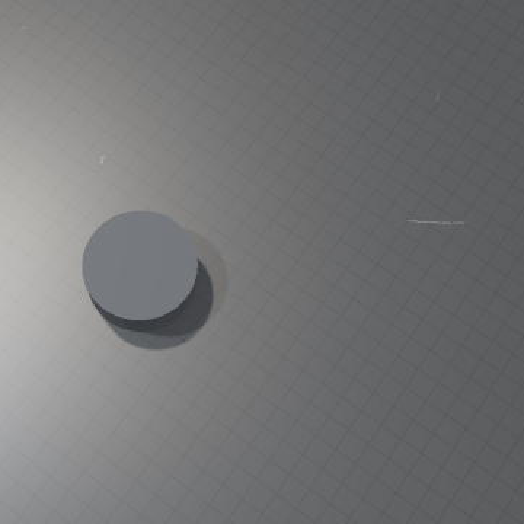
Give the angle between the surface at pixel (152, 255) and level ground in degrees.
0
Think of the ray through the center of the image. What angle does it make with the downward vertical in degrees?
19
